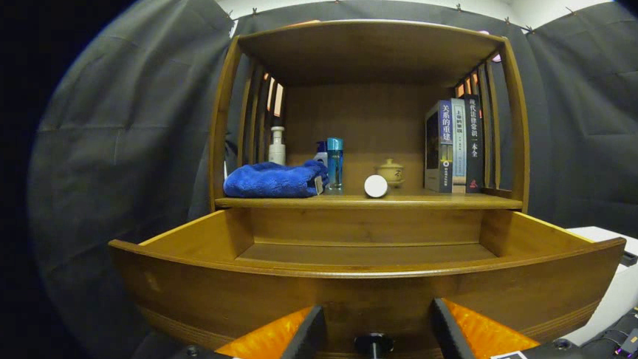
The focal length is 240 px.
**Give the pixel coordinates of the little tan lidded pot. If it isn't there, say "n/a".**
390,172

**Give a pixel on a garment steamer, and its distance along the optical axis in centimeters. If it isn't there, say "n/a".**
n/a

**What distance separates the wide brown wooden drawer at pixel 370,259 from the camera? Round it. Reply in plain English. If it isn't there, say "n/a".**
Looks like 40 cm.

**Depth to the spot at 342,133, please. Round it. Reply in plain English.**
It's about 74 cm away.

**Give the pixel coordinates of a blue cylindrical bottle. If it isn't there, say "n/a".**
334,163

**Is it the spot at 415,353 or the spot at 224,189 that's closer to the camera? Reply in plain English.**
The nearer one is the spot at 415,353.

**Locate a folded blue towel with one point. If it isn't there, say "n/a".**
274,180

